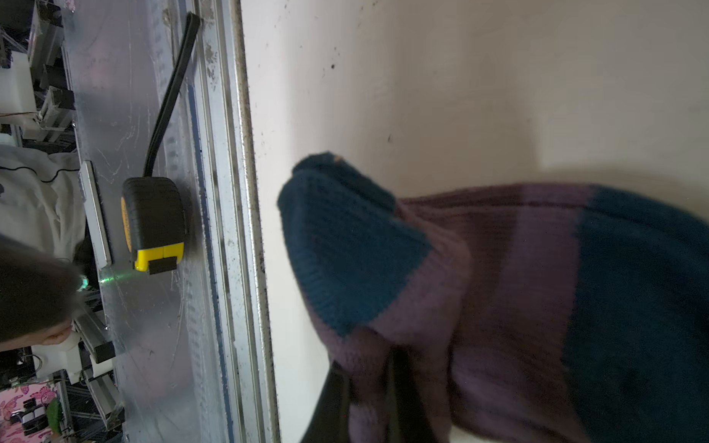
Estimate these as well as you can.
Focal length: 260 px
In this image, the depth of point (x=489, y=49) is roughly 0.08 m.
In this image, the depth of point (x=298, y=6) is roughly 0.13 m.
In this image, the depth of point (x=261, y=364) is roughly 0.19 m.
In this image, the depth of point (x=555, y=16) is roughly 0.07 m.
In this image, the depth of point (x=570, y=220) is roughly 0.07 m.
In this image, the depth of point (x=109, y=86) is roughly 0.33 m.
